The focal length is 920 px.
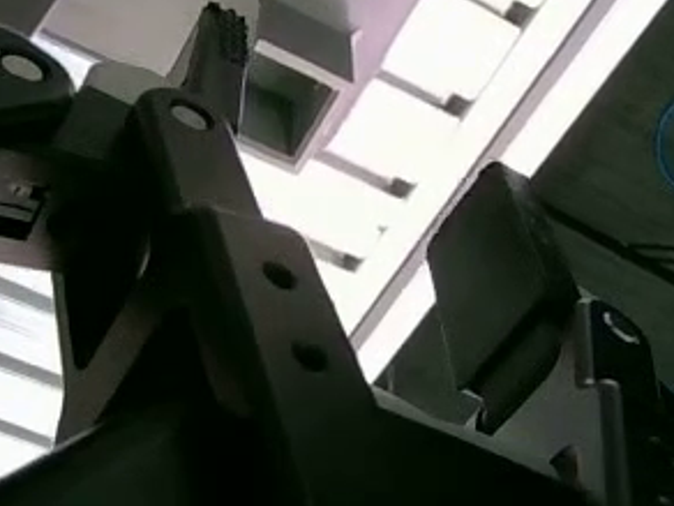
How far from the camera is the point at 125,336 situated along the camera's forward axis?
0.101 meters

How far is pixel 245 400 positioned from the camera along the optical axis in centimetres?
7.9

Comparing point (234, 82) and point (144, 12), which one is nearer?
point (234, 82)

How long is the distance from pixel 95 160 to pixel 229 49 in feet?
0.131

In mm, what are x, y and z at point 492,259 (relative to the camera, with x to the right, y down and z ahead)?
(25, 1, 148)

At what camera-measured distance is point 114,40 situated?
309 millimetres

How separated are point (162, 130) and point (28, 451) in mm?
368

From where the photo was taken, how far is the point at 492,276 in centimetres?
14.6

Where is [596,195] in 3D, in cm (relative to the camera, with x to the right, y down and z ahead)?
(38.8, -8.8, 138.8)

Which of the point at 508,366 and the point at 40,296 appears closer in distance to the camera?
the point at 508,366

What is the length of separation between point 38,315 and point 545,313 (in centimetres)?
30.3

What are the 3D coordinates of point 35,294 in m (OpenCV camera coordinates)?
(-0.128, 0.018, 0.384)

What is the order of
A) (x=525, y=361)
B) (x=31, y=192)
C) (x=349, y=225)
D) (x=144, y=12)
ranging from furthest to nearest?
(x=349, y=225), (x=144, y=12), (x=525, y=361), (x=31, y=192)

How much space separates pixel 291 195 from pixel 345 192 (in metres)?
0.021

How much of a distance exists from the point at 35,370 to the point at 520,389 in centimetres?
32.3

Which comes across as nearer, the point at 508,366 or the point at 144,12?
the point at 508,366

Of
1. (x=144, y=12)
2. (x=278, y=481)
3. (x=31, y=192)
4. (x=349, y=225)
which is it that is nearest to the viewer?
(x=278, y=481)

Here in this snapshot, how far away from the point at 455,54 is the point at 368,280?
0.345 feet

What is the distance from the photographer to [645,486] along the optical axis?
93mm

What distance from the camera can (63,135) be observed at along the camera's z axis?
108 mm

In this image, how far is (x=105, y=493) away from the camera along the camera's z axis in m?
0.069

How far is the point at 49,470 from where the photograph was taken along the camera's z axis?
70 millimetres

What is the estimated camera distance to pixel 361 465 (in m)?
0.075
